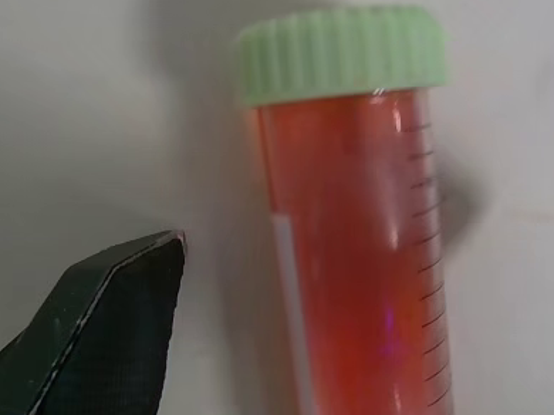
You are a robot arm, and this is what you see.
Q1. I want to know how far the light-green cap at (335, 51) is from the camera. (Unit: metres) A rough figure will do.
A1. 0.09 m

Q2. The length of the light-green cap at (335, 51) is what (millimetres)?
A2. 39 mm

